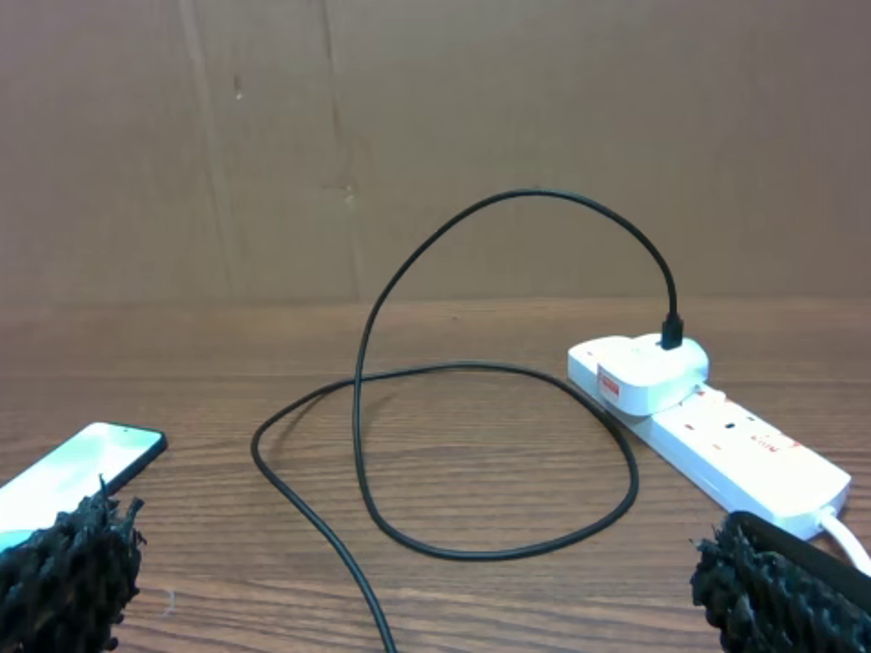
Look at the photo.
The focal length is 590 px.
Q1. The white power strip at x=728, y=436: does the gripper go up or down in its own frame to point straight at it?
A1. For pointing at the white power strip at x=728, y=436, the required vertical shift in the gripper's frame is down.

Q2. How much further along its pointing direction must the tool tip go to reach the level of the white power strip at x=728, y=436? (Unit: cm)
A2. For the fingertips to be even with the white power strip at x=728, y=436, the arm must advance 22.6 cm.

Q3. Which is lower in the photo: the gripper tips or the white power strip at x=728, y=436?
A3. In the photo, the gripper tips appear lower than the white power strip at x=728, y=436.

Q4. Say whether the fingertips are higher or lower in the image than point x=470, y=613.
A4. The fingertips are higher in the image.

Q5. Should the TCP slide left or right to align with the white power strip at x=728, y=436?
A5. Measured against the claw, the white power strip at x=728, y=436 lies right.

